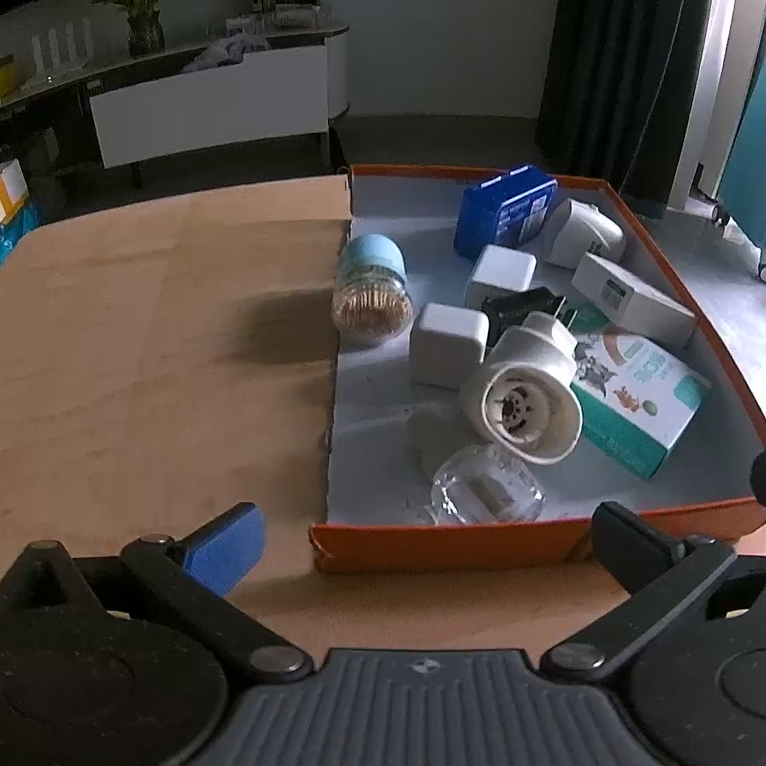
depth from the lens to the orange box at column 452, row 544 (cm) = 19.3
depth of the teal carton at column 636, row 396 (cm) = 25.2
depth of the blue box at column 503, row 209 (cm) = 33.7
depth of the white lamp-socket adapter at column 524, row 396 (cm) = 23.1
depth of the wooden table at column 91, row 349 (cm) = 30.0
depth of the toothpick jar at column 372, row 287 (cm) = 28.7
